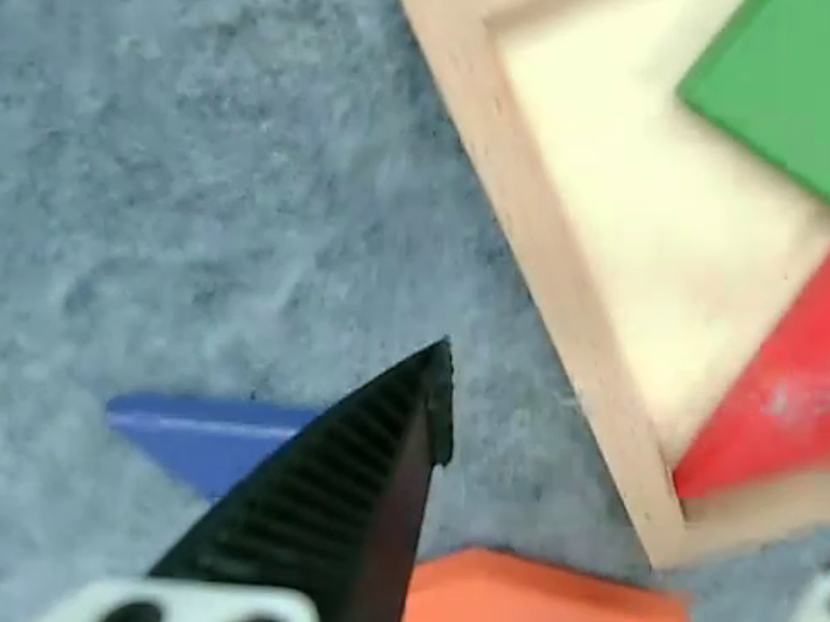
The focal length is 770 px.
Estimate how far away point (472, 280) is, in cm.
13.5
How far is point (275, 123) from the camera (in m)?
0.12
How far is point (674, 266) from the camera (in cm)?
12.9
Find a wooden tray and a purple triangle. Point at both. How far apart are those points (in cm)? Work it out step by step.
Wooden tray: pixel (663, 247), depth ≈ 12.8 cm
Purple triangle: pixel (205, 440), depth ≈ 14.1 cm
Offset across the image ≈ 8.8 cm
Depth offset = 14.1 - 12.8 = 1.3 cm
Straight-line distance = √(offset across the image² + depth offset²) = √(8.8² + 1.3²) = 8.9 cm
